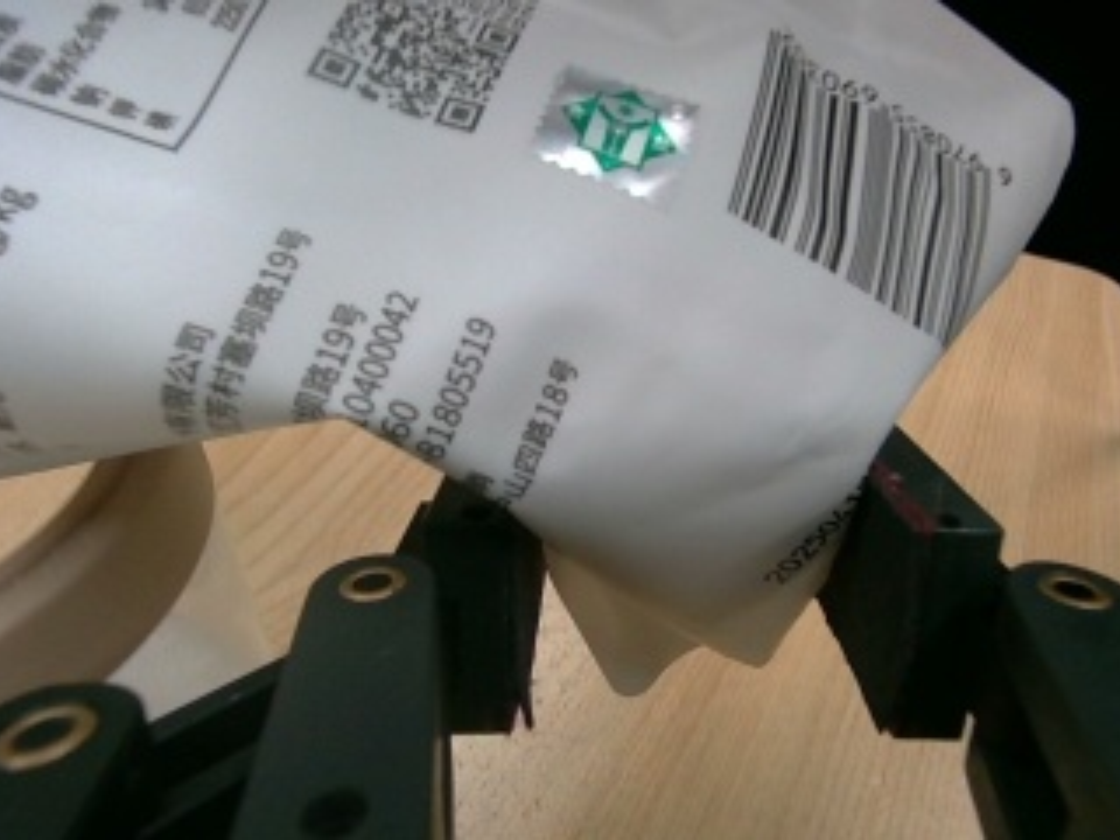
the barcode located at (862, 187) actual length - 2.8 cm
